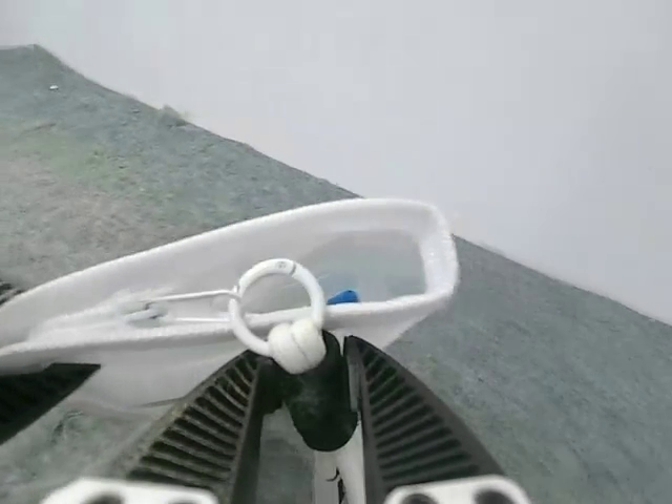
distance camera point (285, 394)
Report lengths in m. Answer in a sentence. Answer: The range from the camera to point (285, 394) is 0.121 meters.
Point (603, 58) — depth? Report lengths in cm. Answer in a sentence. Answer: Relative to the camera, point (603, 58) sits at a depth of 33.2 centimeters.
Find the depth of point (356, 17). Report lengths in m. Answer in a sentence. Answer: Point (356, 17) appears at a camera distance of 0.409 meters.
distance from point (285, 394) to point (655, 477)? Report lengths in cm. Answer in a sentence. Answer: Point (655, 477) lies at a distance from point (285, 394) of about 29.3 centimeters.
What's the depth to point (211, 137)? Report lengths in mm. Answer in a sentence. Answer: Point (211, 137) lies at roughly 548 millimeters from the camera.
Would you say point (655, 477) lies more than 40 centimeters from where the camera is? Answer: No
